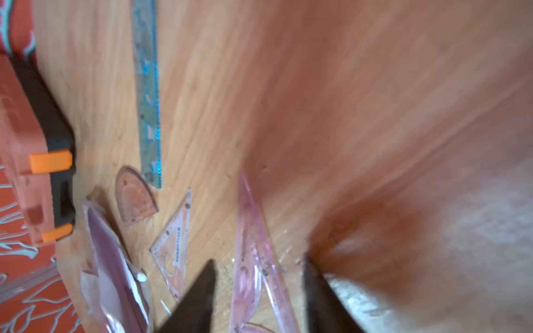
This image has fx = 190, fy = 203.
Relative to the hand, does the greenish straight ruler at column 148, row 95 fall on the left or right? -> left
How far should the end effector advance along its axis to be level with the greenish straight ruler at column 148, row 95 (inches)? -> 3.5
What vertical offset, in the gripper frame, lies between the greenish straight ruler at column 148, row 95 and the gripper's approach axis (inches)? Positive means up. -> 2.6
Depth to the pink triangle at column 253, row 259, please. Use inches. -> 4.7
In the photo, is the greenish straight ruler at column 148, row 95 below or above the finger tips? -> above
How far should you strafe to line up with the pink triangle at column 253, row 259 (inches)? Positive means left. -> 0.2
